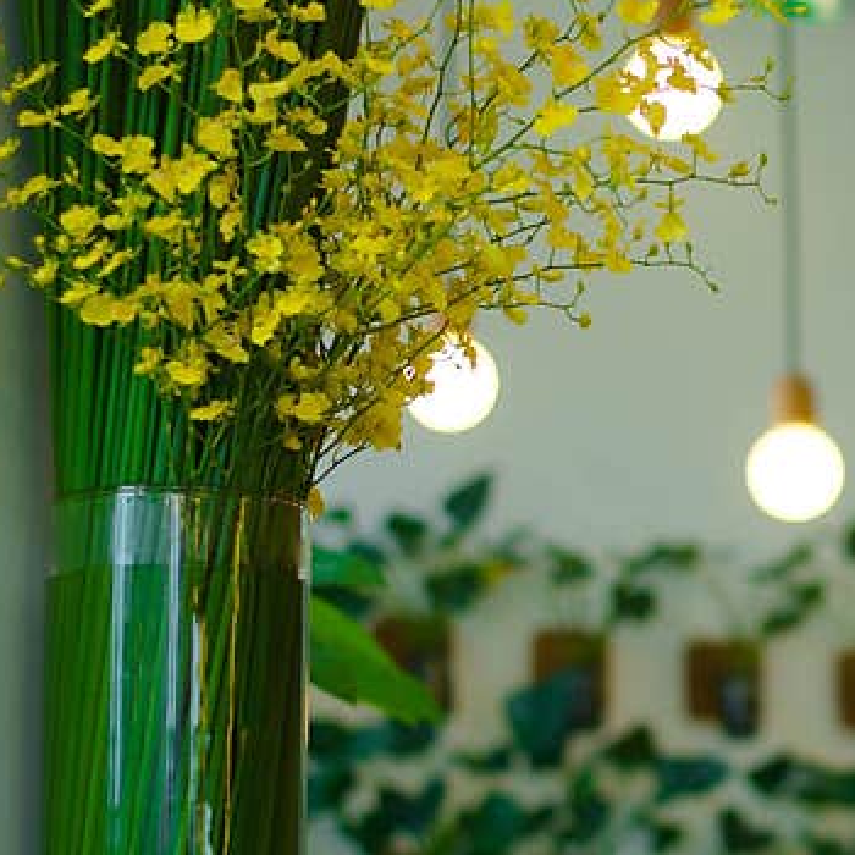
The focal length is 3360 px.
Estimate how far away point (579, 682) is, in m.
7.199
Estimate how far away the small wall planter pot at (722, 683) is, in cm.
736.7
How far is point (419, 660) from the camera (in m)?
7.027
